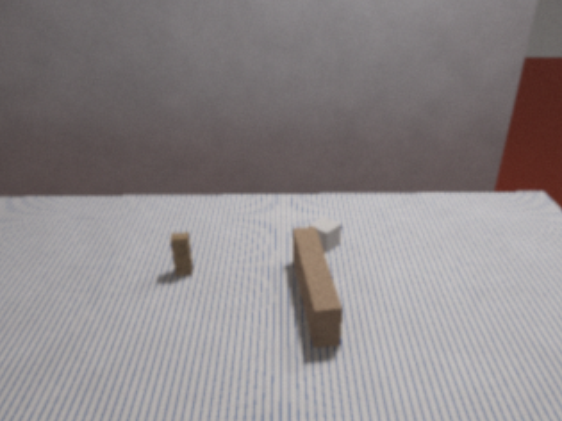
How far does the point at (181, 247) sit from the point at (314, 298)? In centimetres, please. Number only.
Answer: 20.3
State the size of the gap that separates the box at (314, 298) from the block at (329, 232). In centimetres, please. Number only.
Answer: 2.3
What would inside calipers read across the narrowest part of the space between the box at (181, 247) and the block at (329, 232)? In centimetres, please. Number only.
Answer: 16.8
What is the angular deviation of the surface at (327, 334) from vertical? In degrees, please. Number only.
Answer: 0
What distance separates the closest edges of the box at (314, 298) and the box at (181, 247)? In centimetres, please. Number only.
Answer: 13.5
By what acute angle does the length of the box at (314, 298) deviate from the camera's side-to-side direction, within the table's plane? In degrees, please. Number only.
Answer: 84
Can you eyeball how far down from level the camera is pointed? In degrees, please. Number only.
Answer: 29
